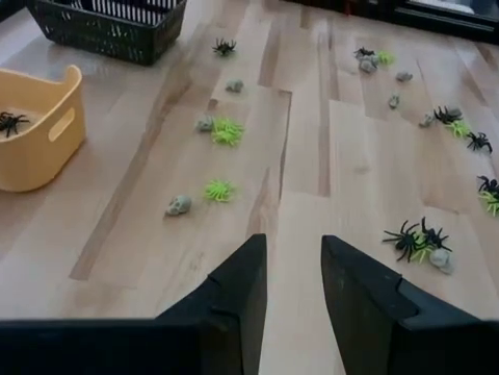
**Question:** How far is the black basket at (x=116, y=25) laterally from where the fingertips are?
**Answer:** 16.4 centimetres to the left

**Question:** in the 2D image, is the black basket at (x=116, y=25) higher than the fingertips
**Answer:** yes

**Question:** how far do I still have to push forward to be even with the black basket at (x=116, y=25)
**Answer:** 28.5 centimetres

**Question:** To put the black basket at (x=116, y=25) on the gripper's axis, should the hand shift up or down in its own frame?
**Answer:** up

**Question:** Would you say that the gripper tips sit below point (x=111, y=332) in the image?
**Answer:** no

